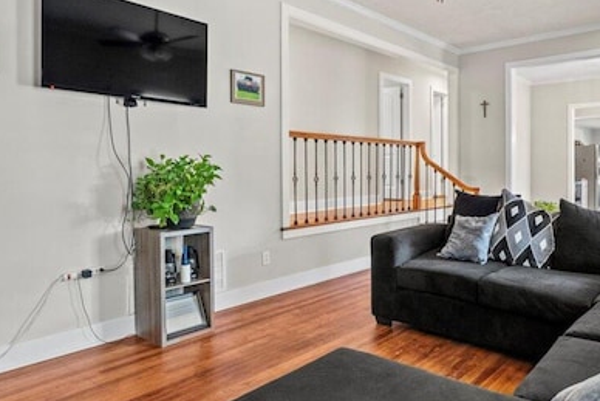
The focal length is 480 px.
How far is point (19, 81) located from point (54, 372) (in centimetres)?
164

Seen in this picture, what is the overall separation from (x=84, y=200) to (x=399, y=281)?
2115 mm

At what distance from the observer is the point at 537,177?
29.2 feet

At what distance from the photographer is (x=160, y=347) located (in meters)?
3.12

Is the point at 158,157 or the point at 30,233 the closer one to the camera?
the point at 30,233

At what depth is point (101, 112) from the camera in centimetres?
314

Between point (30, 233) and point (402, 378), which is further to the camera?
point (30, 233)

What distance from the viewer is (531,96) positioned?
892 cm

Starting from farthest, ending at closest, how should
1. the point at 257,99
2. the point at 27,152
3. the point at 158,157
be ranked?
the point at 257,99, the point at 158,157, the point at 27,152

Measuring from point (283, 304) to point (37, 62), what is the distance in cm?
243

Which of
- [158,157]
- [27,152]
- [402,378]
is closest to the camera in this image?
[402,378]

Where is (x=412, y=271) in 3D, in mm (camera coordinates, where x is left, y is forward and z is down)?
(-770, 3202, 479)

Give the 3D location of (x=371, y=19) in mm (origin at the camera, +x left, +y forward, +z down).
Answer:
(-806, 5111, -2005)

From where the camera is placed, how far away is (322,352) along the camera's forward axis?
9.80 feet

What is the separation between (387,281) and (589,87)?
7197 mm

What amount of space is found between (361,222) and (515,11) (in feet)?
9.30

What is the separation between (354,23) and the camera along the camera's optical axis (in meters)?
4.92

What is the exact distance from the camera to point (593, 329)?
201 cm

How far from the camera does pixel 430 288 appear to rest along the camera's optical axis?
122 inches

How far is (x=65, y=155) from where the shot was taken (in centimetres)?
301

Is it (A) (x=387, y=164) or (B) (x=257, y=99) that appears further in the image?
(A) (x=387, y=164)

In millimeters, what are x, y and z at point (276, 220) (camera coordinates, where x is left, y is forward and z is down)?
(197, 4268, 171)

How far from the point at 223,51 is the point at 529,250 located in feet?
8.95
